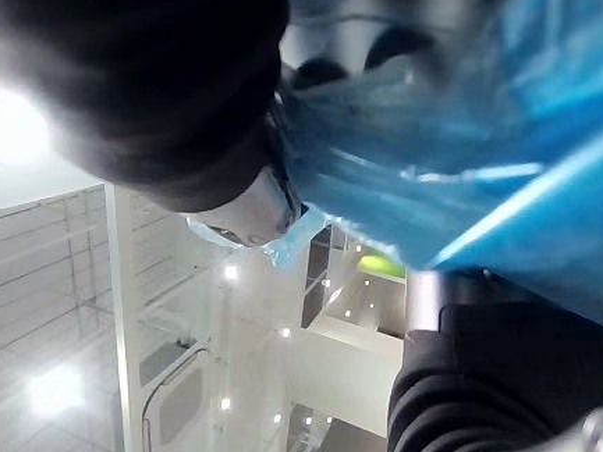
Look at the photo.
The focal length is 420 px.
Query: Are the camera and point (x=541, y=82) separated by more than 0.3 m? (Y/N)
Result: N
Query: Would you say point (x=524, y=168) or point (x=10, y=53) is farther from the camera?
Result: point (x=524, y=168)
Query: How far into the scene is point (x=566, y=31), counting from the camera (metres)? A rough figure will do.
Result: 0.15 m
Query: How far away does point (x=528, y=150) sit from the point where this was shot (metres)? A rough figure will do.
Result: 0.16 m
